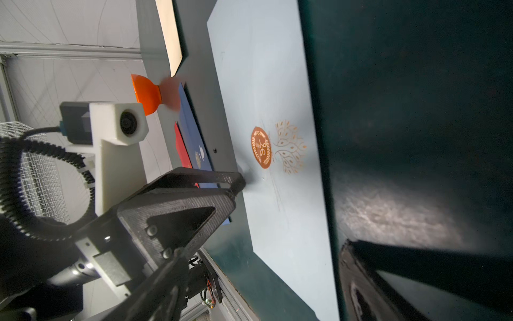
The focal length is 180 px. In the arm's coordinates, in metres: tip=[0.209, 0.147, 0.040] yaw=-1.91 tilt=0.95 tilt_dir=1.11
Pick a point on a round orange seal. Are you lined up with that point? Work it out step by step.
Round orange seal: pixel (260, 144)
Going straight down, the gripper lands at: (308, 230)
Offset right in the picture ~ -0.051 m
Offset up in the picture ~ 0.041 m
Picture right, in the arm's axes = (cos(yaw), sin(yaw)) = (cos(-1.91), sin(-1.91)) = (-0.333, -0.943)
Picture up, in the arm's axes = (-sin(yaw), cos(yaw)) = (0.943, -0.333)
Move = offset right * picture right + offset up * picture up = -0.051 * (-0.333, -0.943) + 0.041 * (0.943, -0.333) = (0.056, 0.034) m
Goal = tip + move = (0.209, 0.147) + (0.056, 0.034) = (0.265, 0.181) m
Distance to move = sqrt(0.056**2 + 0.034**2) = 0.066 m
Lined up (within 0.02 m)? 0.066 >= 0.02, so no
